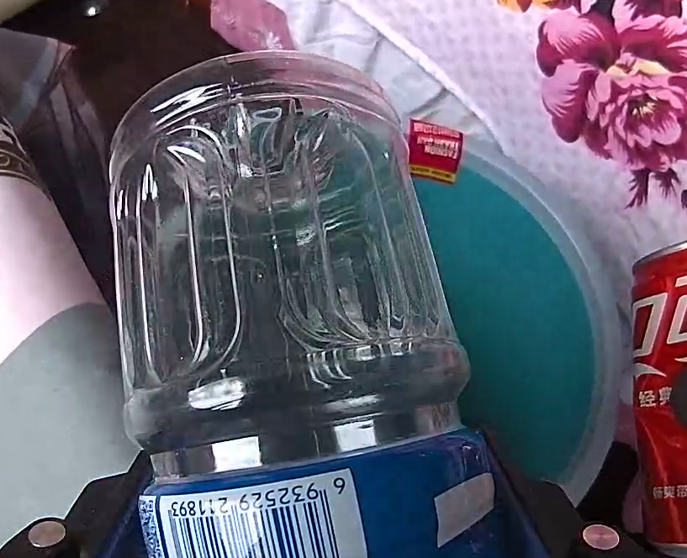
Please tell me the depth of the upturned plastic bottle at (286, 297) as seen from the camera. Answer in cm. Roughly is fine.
7 cm
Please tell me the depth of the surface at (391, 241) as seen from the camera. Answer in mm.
84 mm
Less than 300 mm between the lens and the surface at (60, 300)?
yes
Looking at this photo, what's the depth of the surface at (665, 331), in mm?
133 mm
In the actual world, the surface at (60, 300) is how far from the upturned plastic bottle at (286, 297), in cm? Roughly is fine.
12 cm
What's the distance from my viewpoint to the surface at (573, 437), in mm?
231 mm
